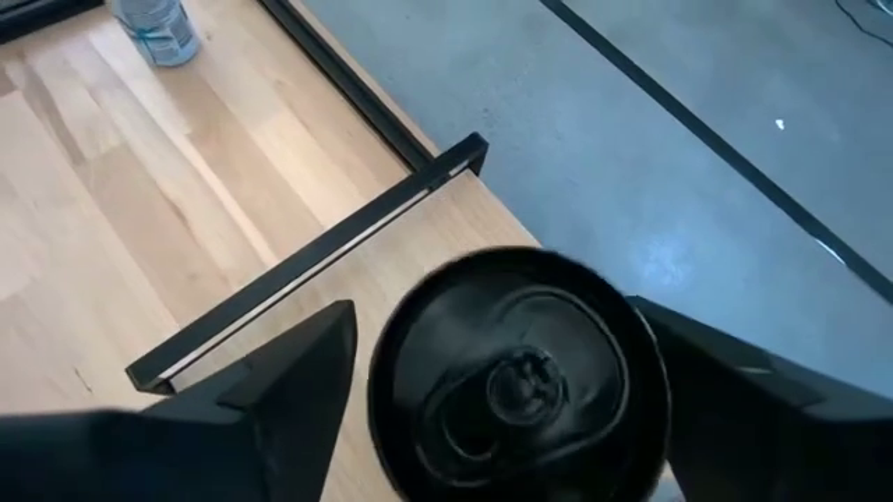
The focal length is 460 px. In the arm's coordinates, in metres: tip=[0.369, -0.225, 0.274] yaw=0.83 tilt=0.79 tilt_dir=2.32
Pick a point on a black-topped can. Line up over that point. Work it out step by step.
Black-topped can: pixel (519, 377)
Going straight down, the gripper lands at: (490, 329)
Error right in the image ≈ 0.002 m
Error up in the image ≈ -0.014 m
Image right, in the arm's axes = (cos(yaw), sin(yaw)) = (cos(0.83), sin(0.83)) = (0.675, 0.738)
Image up, in the arm's axes = (-sin(yaw), cos(yaw)) = (-0.738, 0.675)
Move = error right × image right + error up × image up = 0.002 × (0.675, 0.738) + (-0.014) × (-0.738, 0.675) = (0.012, -0.008) m
New position = tip + move = (0.369, -0.225) + (0.012, -0.008) = (0.381, -0.233) m
Distance to move = √(0.012² + (-0.008)²) = 0.014 m
Lined up already (within 0.02 m)? 0.014 < 0.02, so yes
